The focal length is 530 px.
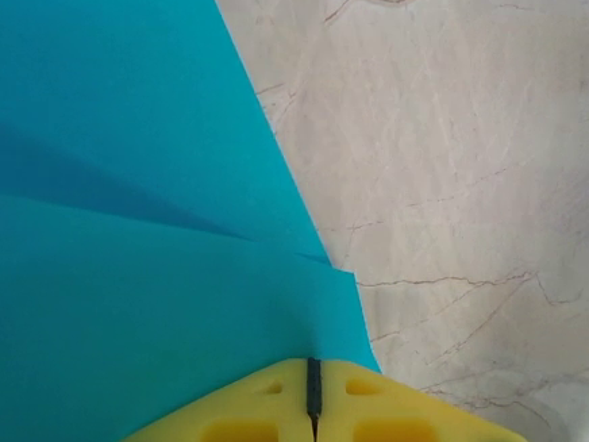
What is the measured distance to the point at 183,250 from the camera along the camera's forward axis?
0.075m

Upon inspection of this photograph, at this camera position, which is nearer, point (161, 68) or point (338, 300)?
point (161, 68)

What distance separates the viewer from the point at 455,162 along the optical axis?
116 mm

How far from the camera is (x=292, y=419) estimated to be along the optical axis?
7.2cm

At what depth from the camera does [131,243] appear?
0.231 ft

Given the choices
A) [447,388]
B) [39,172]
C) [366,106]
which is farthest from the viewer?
[447,388]

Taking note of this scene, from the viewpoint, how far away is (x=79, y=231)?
66 millimetres

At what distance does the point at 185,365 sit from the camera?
78 mm

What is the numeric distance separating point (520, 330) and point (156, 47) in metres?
0.126

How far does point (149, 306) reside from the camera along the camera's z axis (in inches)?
2.87

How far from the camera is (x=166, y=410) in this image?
0.252ft

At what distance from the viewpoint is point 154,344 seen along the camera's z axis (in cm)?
7.4

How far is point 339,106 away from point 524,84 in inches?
2.51

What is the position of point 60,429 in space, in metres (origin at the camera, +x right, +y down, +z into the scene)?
(-0.029, 0.026, 0.068)

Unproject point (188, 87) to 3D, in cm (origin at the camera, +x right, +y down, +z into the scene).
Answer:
(-1.4, -1.8, 7.2)

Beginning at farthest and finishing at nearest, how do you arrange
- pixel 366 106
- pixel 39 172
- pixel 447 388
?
pixel 447 388 → pixel 366 106 → pixel 39 172

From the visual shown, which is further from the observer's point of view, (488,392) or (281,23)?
(488,392)

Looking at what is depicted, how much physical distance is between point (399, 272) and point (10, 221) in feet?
0.242

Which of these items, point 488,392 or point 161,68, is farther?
point 488,392

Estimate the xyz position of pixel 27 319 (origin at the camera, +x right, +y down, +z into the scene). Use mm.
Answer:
(-31, 12, 64)

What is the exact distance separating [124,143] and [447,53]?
7.2 centimetres

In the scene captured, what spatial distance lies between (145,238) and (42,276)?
13 mm
